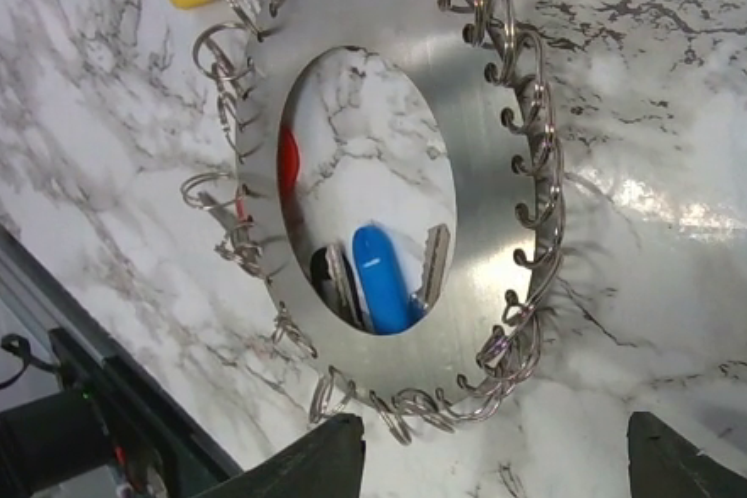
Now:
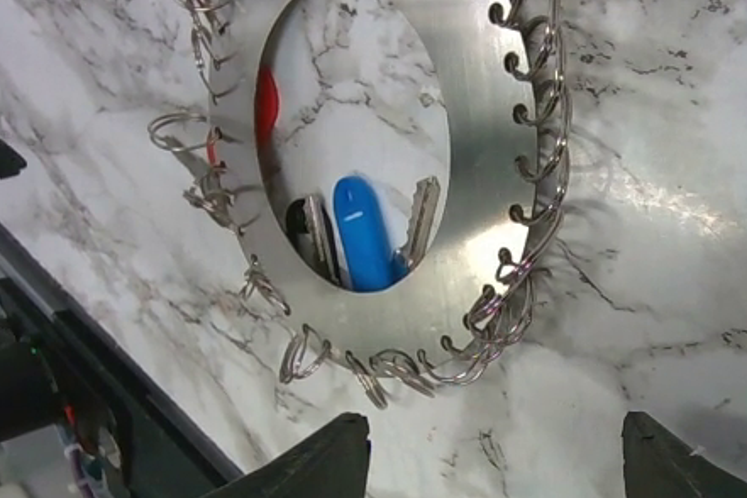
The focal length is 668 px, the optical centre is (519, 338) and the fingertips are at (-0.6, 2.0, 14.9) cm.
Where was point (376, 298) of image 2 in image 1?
[395, 340]
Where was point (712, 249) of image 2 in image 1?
[704, 285]
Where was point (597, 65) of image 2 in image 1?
[586, 116]
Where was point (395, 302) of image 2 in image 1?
[413, 343]
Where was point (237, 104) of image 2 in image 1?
[262, 161]
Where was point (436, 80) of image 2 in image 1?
[440, 134]
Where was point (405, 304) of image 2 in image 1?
[422, 344]
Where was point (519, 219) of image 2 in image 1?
[522, 262]
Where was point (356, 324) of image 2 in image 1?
[378, 365]
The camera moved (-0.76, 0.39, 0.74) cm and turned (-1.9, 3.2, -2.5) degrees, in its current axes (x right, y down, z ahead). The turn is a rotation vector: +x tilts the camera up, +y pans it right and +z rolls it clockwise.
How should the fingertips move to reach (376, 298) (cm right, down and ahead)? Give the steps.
Same point in image 1: (395, 340)
Lens distortion: small
Without the rotation = (395, 340) rotated by (1.9, -3.2, 2.5) degrees = (356, 311)
Parallax in x = 356 − 376 = -20 px
Pixels from centre = 356 − 519 = -163 px
Depth = (focal length × move right − pixels from centre × move ahead) / parallax = (668 × (-0.76) − (-163) × 0.74) / (-20) = (-507.68 − (-120.62)) / (-20) = -387.06 / (-20) = 19.4 cm
Right of the camera = (x − centre x) × depth / focal length = (376 − 519) × 19.4 / 668 = -4.2 cm
Down from the camera = (y − centre y) × depth / focal length = (298 − 338) × 19.4 / 668 = -1.2 cm
Offset = (right, down, depth) − fingertips = (-4.2, -1.2, 19.4) − (-0.6, 2.0, 14.9) = (-3.6, -3.2, 4.5) cm
Would closing now pinch that exact spot? no
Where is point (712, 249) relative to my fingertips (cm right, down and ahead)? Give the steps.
Same point in image 1: (704, 285)
Lens distortion: small
Without the rotation = (704, 285) rotated by (1.9, -3.2, 2.5) degrees = (667, 271)
Parallax in x = 667 − 712 = -45 px
Pixels from centre = 667 − 519 = 148 px
Depth = (focal length × move right − pixels from centre × move ahead) / parallax = (668 × (-0.76) − 148 × 0.74) / (-45) = (-507.68 − 109.52) / (-45) = -617.2 / (-45) = 13.7 cm
Right of the camera = (x − centre x) × depth / focal length = (712 − 519) × 13.7 / 668 = 4.0 cm
Down from the camera = (y − centre y) × depth / focal length = (249 − 338) × 13.7 / 668 = -1.8 cm
Offset = (right, down, depth) − fingertips = (4.0, -1.8, 13.7) − (-0.6, 2.0, 14.9) = (4.6, -3.8, -1.2) cm
Would closing now pinch that exact spot? no
